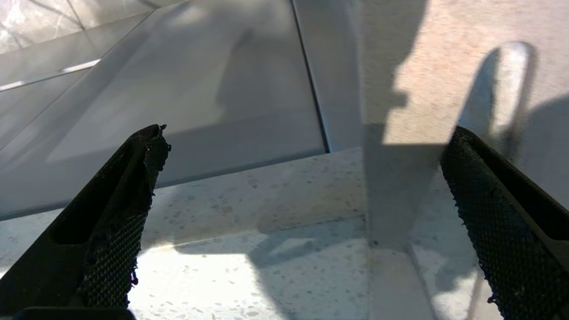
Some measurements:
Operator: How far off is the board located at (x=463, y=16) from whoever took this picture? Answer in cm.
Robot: 8.8
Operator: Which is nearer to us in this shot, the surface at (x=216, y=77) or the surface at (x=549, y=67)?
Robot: surface at (x=549, y=67)
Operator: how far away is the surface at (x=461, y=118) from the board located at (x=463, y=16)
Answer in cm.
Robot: 3.1
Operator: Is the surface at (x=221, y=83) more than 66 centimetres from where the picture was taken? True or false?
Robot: false
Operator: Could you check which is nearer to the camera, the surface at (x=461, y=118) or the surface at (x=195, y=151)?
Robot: surface at (x=461, y=118)
